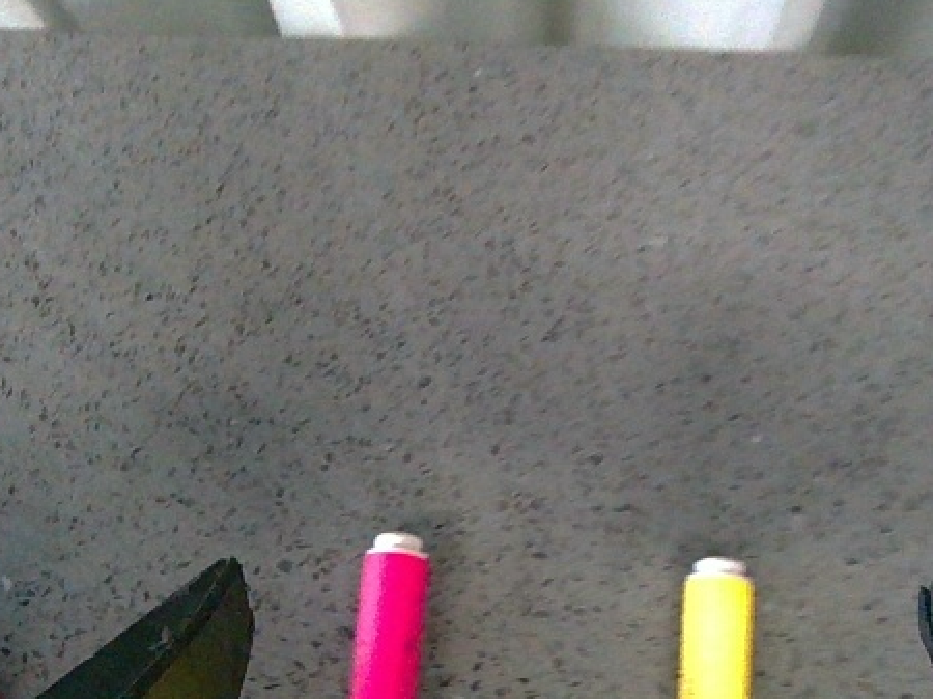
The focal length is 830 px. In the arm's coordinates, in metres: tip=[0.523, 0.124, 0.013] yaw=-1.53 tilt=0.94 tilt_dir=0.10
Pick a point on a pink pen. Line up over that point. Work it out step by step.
Pink pen: pixel (394, 577)
Where the gripper would land: (568, 678)
Offset right in the image ≈ -0.042 m
Offset up in the image ≈ 0.022 m
Image right, in the arm's axes = (cos(yaw), sin(yaw)) = (cos(-1.53), sin(-1.53)) = (0.041, -0.999)
Image up, in the arm's axes = (-sin(yaw), cos(yaw)) = (0.999, 0.041)
Move = offset right · image right + offset up · image up = -0.042 · (0.041, -0.999) + 0.022 · (0.999, 0.041) = (0.020, 0.043) m
New position = tip + move = (0.523, 0.124) + (0.020, 0.043) = (0.543, 0.167) m
Distance to move = √(0.020² + 0.043²) = 0.047 m
Lined up to begin with (within 0.02 m)? 0.047 ≥ 0.02, so no
